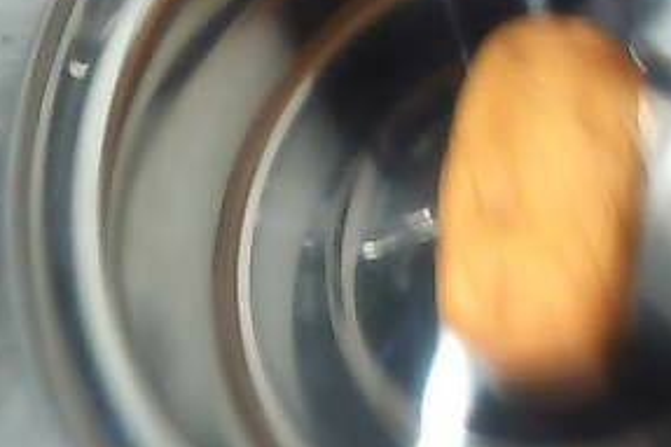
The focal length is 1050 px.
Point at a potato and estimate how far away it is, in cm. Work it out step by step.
Pixel: (545, 202)
Edge pixels: (535, 389), (548, 15)
Size in the image = √((548 − 535)² + (389 − 15)²) = 374 px
Real size ≈ 9.8 cm
Depth = focal length × real size ÷ size in the image = 1050 × 9.8 ÷ 374 = 27.5 cm
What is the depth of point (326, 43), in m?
0.289
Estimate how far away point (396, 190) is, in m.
0.321
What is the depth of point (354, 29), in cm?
29.3
